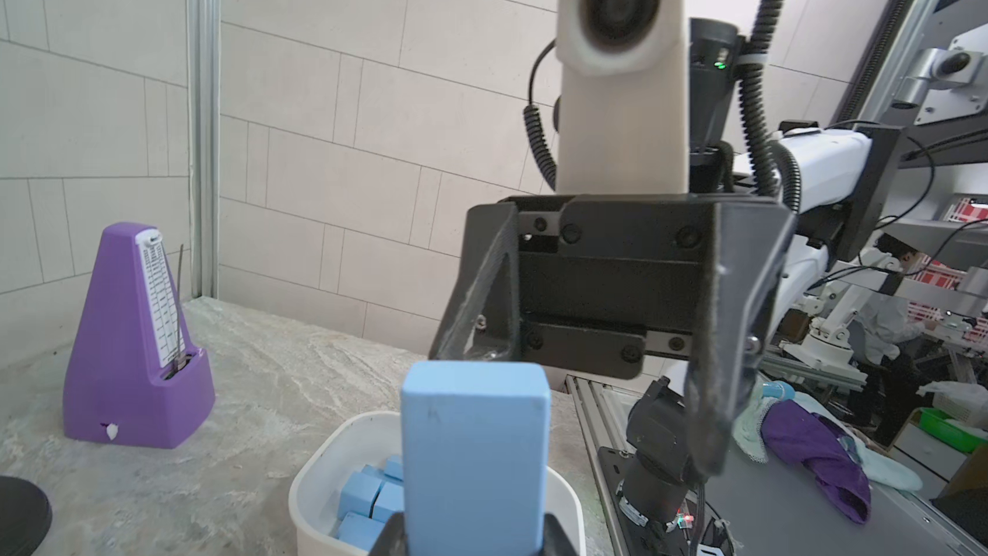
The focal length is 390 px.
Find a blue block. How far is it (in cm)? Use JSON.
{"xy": [475, 411], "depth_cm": 7.6}
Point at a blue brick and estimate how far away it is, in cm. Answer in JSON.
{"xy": [362, 486], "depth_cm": 36.2}
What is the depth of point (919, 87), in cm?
51.3
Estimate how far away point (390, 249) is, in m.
0.68
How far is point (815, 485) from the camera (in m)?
0.57
